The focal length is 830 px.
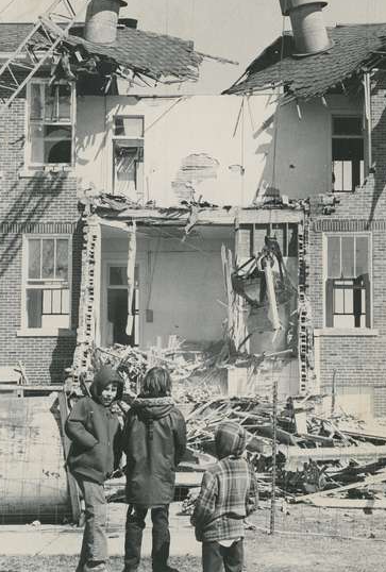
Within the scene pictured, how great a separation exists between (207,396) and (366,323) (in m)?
5.16

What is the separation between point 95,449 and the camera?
6.87 m

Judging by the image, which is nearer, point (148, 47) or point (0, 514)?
point (0, 514)

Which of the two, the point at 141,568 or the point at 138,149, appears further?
the point at 138,149

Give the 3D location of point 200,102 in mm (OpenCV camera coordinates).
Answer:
(197, -4804, 21844)

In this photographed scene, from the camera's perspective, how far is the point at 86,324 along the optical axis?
60.9 feet

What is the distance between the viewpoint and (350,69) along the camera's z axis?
1995 cm

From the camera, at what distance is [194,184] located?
21.5 meters

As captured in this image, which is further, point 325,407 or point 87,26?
point 87,26

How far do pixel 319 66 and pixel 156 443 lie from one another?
16746 millimetres

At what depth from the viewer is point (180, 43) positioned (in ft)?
75.4

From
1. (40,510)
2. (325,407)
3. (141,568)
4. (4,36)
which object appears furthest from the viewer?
(4,36)

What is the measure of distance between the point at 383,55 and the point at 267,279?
6045 millimetres

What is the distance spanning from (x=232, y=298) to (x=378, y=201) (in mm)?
4300

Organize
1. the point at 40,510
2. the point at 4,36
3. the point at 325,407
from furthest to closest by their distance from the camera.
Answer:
the point at 4,36, the point at 325,407, the point at 40,510

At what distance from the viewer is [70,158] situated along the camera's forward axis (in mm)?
20514

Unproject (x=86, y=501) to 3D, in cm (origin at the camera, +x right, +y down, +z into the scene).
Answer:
(-88, 178, 679)

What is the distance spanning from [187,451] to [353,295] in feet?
26.2

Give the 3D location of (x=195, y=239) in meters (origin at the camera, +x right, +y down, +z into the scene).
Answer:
(0.06, -1.19, 21.37)

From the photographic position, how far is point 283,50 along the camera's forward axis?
23004mm

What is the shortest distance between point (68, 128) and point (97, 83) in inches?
75.2

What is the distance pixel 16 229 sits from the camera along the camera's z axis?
20177mm

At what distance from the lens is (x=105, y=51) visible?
21.3 metres
